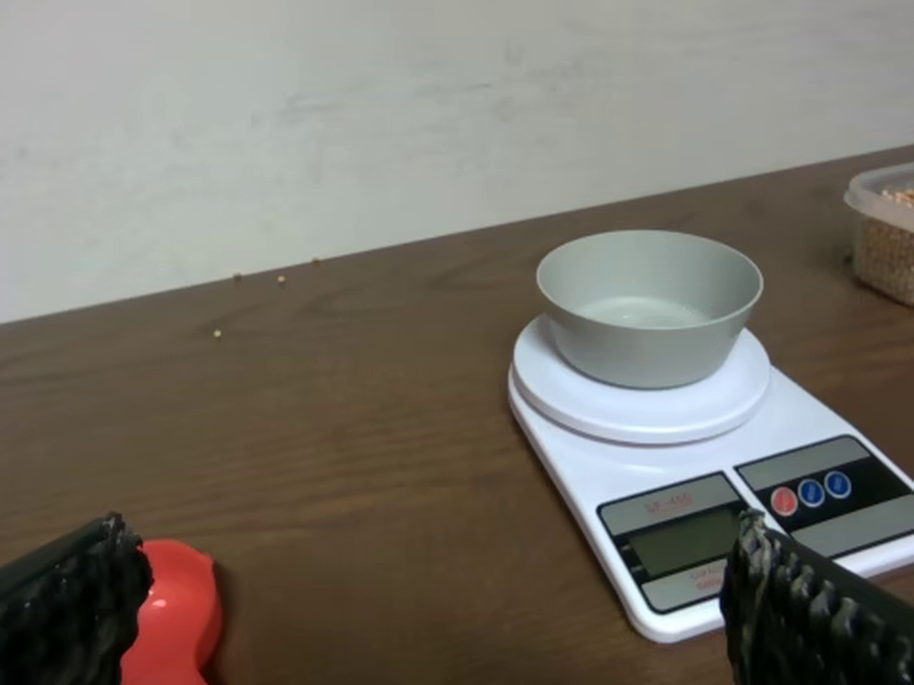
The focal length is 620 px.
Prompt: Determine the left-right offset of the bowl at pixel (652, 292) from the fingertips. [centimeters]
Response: Best guess: 13.5cm right.

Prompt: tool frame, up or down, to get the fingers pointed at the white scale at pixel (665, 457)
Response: The gripper should go down.

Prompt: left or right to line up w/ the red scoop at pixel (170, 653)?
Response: Left, judging by the image.

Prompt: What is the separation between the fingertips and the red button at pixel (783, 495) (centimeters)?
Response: Something like 25.0cm.

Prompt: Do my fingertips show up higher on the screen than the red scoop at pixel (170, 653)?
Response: Yes.

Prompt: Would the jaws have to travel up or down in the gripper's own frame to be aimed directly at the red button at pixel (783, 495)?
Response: It's down in the gripper's frame.

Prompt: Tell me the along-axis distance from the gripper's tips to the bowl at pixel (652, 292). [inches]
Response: Roughly 11.7in.

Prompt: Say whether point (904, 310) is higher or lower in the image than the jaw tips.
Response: In the image, point (904, 310) appears higher than the jaw tips.

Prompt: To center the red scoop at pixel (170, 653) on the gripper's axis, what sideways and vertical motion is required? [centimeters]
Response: The gripper should go 10.6cm left and 14.5cm down.

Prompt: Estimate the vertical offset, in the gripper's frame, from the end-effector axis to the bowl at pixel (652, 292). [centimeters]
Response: It's 7.2cm down in the gripper's frame.

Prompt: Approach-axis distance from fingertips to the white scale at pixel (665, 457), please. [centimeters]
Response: About 18.0cm.

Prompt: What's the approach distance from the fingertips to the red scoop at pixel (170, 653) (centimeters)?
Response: About 9.3cm along the axis.

